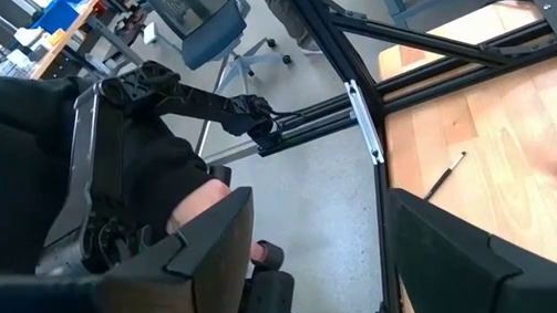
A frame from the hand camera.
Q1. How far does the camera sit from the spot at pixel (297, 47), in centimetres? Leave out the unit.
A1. 271.3

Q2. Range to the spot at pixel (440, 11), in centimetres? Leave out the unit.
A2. 177.3

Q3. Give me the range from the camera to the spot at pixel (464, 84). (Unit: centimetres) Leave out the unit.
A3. 59.8

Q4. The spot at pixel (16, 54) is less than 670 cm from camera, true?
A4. yes

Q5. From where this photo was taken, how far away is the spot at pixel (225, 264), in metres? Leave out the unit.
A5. 0.077

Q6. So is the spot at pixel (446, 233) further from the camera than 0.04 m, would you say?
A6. yes

